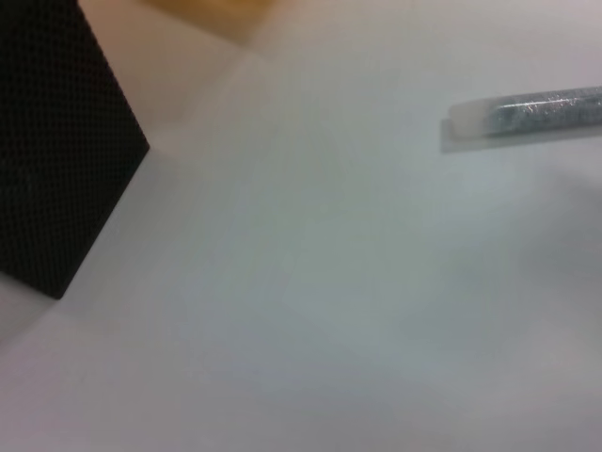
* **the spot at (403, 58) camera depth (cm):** 25
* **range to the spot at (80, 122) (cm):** 18
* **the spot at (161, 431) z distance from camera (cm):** 20
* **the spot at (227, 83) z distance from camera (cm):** 25
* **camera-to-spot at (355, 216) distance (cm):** 23
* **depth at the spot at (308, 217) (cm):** 23
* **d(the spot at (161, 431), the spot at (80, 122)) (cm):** 11
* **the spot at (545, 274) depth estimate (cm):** 22
